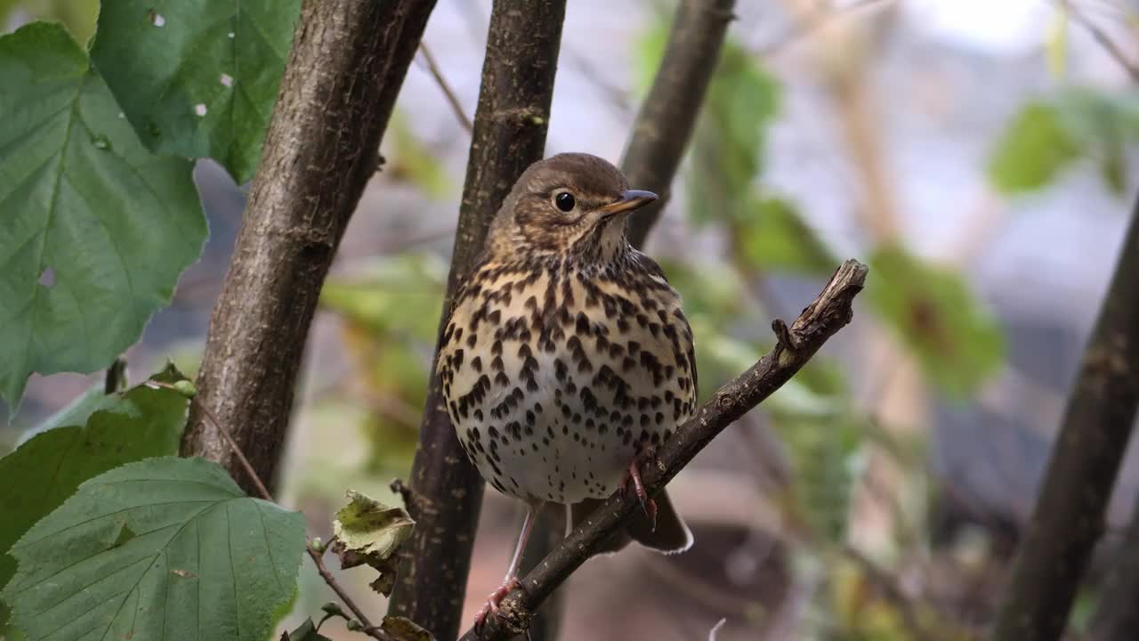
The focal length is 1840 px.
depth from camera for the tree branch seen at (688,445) About 60.4 cm
